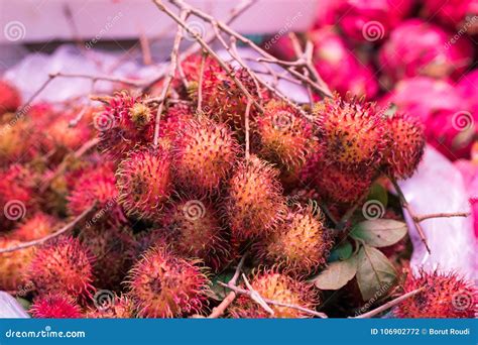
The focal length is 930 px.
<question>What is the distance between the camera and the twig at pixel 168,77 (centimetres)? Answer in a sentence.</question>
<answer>The camera is separated from the twig at pixel 168,77 by 61.2 cm.</answer>
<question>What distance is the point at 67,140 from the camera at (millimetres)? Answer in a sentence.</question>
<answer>The camera sees the point at 67,140 at a depth of 760 mm.</answer>
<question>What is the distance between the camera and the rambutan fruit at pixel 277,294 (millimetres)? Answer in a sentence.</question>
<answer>The rambutan fruit at pixel 277,294 has a depth from the camera of 552 mm.</answer>
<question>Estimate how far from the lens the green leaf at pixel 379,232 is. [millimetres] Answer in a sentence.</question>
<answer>The camera is separated from the green leaf at pixel 379,232 by 622 mm.</answer>
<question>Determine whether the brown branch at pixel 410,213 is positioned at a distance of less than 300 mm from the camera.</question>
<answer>no</answer>
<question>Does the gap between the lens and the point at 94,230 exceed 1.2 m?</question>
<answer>no</answer>
